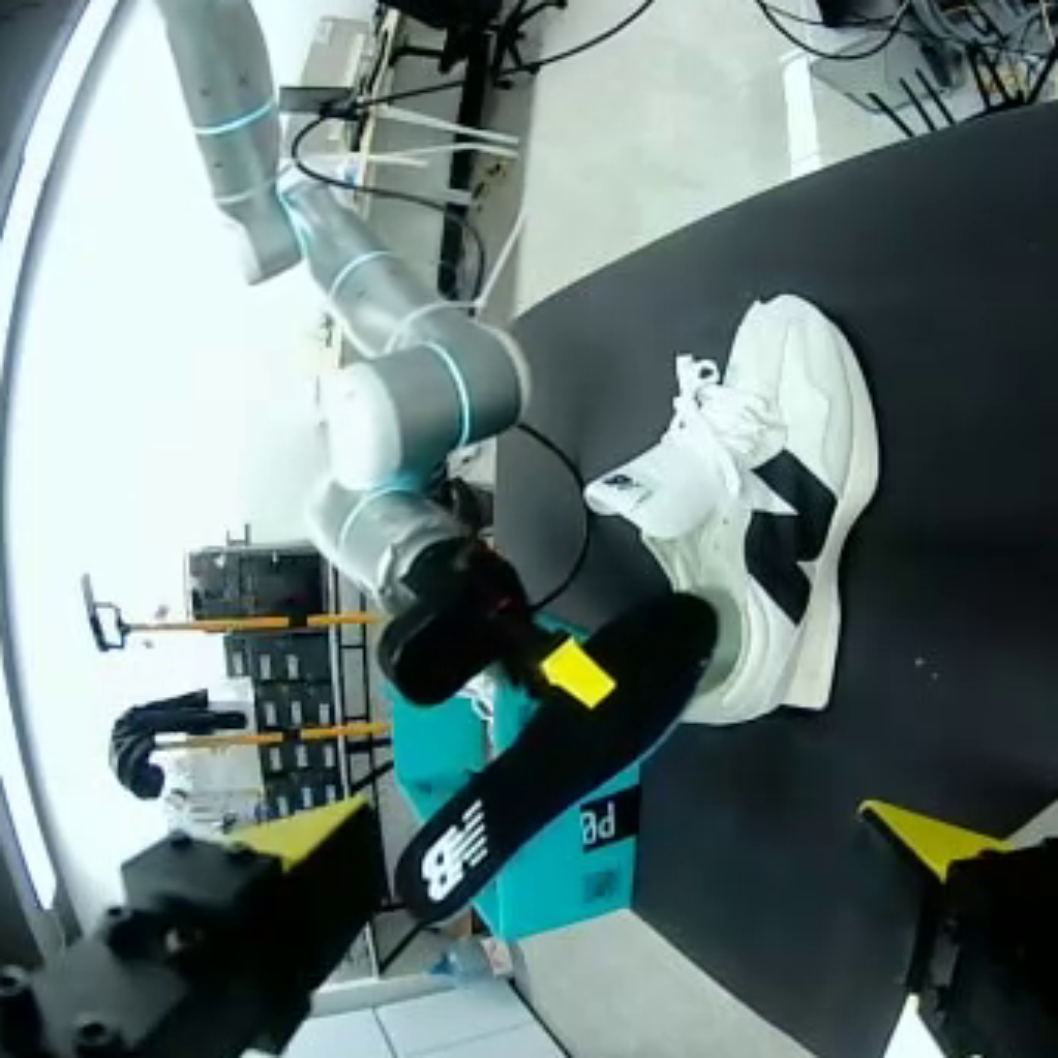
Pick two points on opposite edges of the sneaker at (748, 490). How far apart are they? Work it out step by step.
Physical size ~ 23.2 cm
Edges: (689, 358), (831, 672)
Apparent size = sqrt((831 - 689)**2 + (672 - 358)**2) = 345 px
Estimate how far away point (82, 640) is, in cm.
248.6
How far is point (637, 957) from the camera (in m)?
2.08
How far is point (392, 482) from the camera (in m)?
0.53
